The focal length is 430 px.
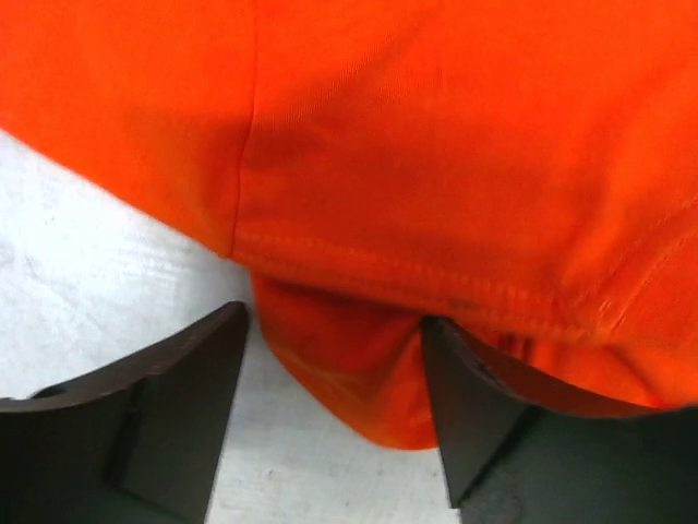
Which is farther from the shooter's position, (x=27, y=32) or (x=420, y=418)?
(x=420, y=418)

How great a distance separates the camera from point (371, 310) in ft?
0.459

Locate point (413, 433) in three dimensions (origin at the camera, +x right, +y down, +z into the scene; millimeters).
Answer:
(24, 59, 151)

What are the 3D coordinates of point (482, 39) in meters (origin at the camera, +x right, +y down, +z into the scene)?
(0.038, -0.064, 0.120)

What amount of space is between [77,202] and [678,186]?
7.29 inches

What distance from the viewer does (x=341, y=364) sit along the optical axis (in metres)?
0.141

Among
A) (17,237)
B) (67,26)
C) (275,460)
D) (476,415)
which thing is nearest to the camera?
(476,415)

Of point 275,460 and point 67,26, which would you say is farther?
point 275,460

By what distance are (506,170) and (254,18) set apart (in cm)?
8.3

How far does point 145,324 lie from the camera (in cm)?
14.9

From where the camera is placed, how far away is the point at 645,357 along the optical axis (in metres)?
0.129

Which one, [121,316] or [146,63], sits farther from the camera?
[121,316]

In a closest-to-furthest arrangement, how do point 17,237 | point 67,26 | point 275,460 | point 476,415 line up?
point 476,415 → point 67,26 → point 17,237 → point 275,460

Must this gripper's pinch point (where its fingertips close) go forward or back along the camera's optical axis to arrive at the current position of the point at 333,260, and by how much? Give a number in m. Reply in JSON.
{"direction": "back", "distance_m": 0.022}

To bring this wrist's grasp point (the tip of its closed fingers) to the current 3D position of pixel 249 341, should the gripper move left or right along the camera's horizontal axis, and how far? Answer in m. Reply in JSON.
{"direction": "left", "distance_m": 0.030}

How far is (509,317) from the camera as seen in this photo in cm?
12.8

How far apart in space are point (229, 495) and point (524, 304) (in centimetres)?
13.8

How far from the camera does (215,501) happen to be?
0.571 feet

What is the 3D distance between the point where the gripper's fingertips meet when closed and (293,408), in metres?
0.044

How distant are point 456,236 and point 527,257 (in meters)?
0.023

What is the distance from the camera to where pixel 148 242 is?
0.464ft

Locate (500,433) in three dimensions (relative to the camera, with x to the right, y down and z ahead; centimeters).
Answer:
(2.6, 2.8, 7.2)

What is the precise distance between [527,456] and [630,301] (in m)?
0.086

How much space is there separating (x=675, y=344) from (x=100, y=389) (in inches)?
5.80

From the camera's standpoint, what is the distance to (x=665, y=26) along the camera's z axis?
12.3 centimetres

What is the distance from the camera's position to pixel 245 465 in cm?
17.1

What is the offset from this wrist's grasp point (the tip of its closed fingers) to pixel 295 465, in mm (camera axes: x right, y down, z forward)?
(-16, 64, 24)
